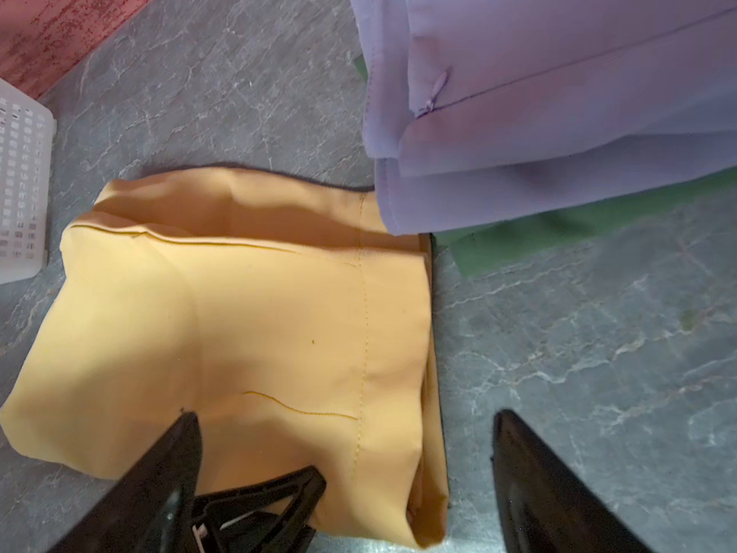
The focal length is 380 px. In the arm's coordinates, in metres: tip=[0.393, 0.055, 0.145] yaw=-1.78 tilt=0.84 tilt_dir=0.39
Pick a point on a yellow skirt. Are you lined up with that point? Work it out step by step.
Yellow skirt: at (244, 312)
Going straight down, the gripper lands at: (474, 367)
Error right in the image: about -0.146 m
Error up in the image: about 0.024 m
Image right, in the arm's axes = (cos(yaw), sin(yaw)) = (cos(-1.78), sin(-1.78)) = (-0.208, -0.978)
Image up, in the arm's axes = (-sin(yaw), cos(yaw)) = (0.978, -0.208)
Move = error right * image right + error up * image up = -0.146 * (-0.208, -0.978) + 0.024 * (0.978, -0.208) = (0.054, 0.138) m
Goal = tip + move = (0.393, 0.055) + (0.054, 0.138) = (0.447, 0.193) m
Length of the move = sqrt(0.054^2 + 0.138^2) = 0.148 m
Lined up (within 0.02 m)? 0.148 >= 0.02, so no
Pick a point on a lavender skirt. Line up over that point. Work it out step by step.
Lavender skirt: at (629, 32)
Going straight down, the gripper lands at: (474, 367)
Error right in the image: about 0.075 m
Error up in the image: about 0.116 m
Image right, in the arm's axes = (cos(yaw), sin(yaw)) = (cos(-1.78), sin(-1.78)) = (-0.208, -0.978)
Image up, in the arm's axes = (-sin(yaw), cos(yaw)) = (0.978, -0.208)
Move = error right * image right + error up * image up = 0.075 * (-0.208, -0.978) + 0.116 * (0.978, -0.208) = (0.098, -0.097) m
Goal = tip + move = (0.393, 0.055) + (0.098, -0.097) = (0.491, -0.042) m
Length of the move = sqrt(0.098^2 + (-0.097)^2) = 0.138 m
Lined up already (within 0.02 m)? 0.138 >= 0.02, so no
